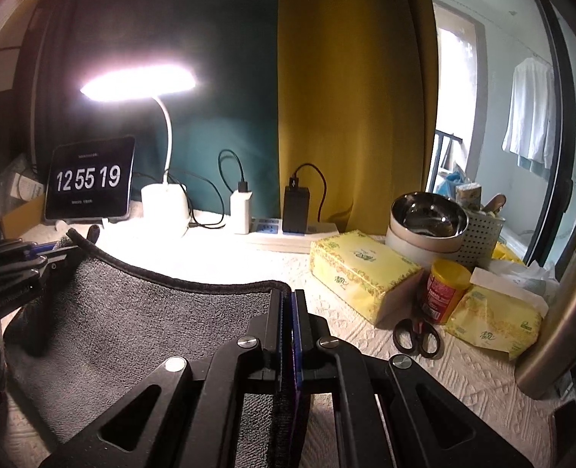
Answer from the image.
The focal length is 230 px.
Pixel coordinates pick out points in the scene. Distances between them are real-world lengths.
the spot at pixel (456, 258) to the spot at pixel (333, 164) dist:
25 centimetres
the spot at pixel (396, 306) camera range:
24 centimetres
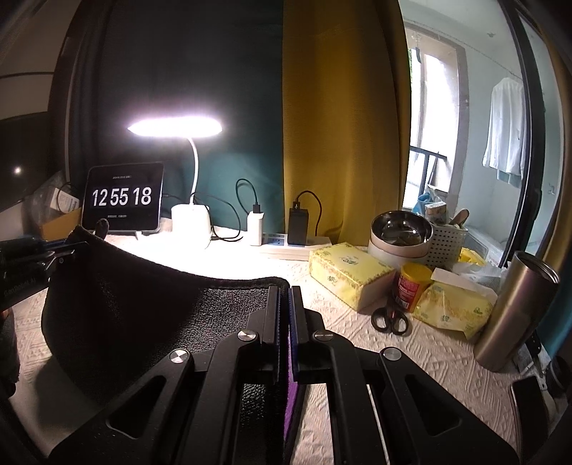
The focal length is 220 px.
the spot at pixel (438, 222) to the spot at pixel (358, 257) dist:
19 centimetres
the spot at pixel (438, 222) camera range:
36 centimetres
